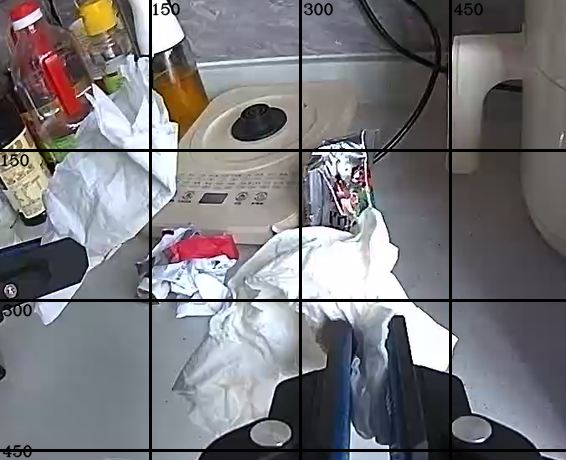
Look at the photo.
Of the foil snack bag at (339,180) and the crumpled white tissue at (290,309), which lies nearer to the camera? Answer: the crumpled white tissue
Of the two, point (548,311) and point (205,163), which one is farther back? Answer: point (205,163)
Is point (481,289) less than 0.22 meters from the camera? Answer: nope
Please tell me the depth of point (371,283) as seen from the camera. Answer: about 0.134 meters
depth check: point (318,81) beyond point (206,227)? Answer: yep
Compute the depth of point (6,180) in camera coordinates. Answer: about 0.494 meters
